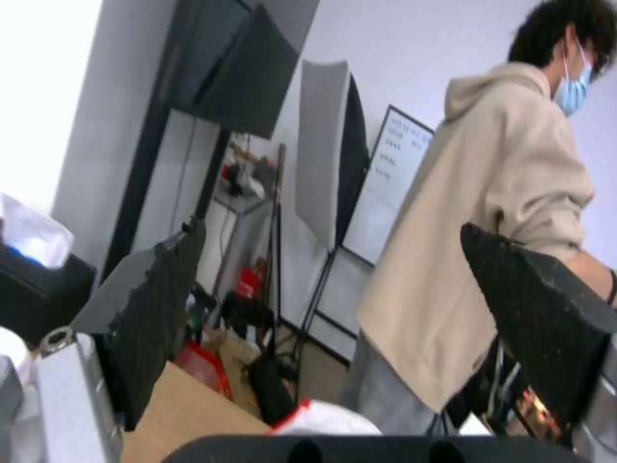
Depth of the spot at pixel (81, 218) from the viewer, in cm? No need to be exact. 79cm.
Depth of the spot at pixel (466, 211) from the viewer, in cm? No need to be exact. 75cm.
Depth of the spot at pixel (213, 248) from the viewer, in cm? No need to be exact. 170cm.
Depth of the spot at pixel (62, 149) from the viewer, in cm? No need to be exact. 66cm.
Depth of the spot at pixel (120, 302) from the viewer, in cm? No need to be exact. 8cm.
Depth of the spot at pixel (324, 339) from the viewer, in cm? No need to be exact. 261cm.
